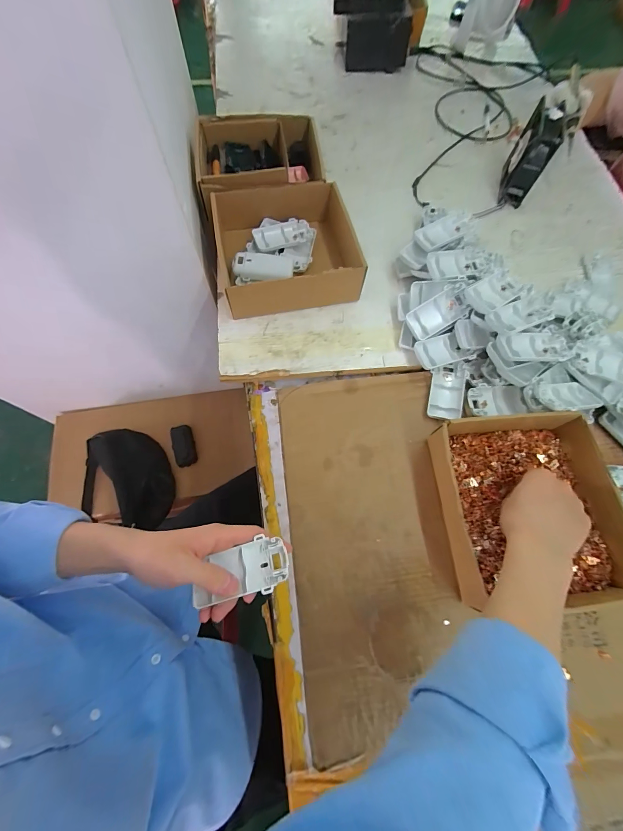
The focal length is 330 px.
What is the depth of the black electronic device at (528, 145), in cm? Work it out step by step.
Opposite edges: (559, 108), (504, 204)
Actual size ≈ 20.0 cm
Apparent size = √((559 - 504)² + (204 - 108)²) = 111 px
Depth = focal length · actual size / apparent size = 330 · 20.0 / 111 = 59.5 cm
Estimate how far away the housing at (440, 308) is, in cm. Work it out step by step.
Opposite edges: (406, 324), (465, 286)
Actual size ≈ 10.4 cm
Apparent size = √((465 - 406)² + (324 - 286)²) = 70 px
Depth = focal length · actual size / apparent size = 330 · 10.4 / 70 = 49.0 cm
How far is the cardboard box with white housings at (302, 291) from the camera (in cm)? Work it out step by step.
Opposite edges: (217, 282), (366, 262)
Actual size ≈ 23.7 cm
Apparent size = √((366 - 217)² + (282 - 262)²) = 150 px
Depth = focal length · actual size / apparent size = 330 · 23.7 / 150 = 52.1 cm
